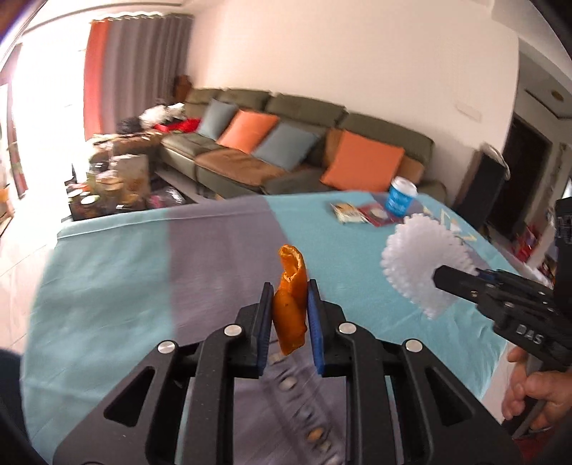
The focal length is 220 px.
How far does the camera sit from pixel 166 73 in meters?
3.03

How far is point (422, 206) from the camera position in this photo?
1.631 feet

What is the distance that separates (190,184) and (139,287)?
71.94 inches

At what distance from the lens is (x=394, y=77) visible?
1436mm

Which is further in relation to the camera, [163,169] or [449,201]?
[163,169]

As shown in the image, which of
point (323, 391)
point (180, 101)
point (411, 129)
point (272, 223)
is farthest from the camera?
point (180, 101)

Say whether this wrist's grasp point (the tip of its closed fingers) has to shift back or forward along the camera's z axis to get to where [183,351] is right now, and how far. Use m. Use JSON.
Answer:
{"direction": "back", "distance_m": 0.065}

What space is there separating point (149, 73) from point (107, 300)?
476.1 cm

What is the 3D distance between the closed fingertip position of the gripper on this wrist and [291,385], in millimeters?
90

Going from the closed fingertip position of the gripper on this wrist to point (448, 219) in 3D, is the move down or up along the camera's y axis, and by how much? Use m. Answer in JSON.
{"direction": "up", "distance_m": 0.073}

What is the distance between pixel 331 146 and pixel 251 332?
1.82m

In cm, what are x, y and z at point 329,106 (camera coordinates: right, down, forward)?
(39.7, -118.7, 177.0)

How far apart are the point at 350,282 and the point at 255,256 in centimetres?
11.8

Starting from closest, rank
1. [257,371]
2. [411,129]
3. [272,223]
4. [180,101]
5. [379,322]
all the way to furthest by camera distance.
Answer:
[257,371] → [379,322] → [272,223] → [411,129] → [180,101]

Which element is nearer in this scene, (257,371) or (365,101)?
(257,371)

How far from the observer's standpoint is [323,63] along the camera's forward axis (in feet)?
5.79

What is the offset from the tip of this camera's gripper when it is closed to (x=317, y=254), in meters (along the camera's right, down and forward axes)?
(0.040, -0.008, 0.154)

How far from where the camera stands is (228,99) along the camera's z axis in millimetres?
2337

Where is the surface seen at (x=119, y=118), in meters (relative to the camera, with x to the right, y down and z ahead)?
(-3.094, -2.130, 2.746)

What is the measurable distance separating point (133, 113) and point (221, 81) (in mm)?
1889

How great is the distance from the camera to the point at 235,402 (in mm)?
128

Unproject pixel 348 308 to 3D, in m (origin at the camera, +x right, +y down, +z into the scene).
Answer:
(0.066, 0.081, 0.221)

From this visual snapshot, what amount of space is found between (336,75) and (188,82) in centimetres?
308.6

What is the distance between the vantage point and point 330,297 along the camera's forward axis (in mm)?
231

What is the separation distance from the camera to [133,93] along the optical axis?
2.72m

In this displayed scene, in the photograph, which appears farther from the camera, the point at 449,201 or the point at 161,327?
the point at 449,201

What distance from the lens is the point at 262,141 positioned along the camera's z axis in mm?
1910
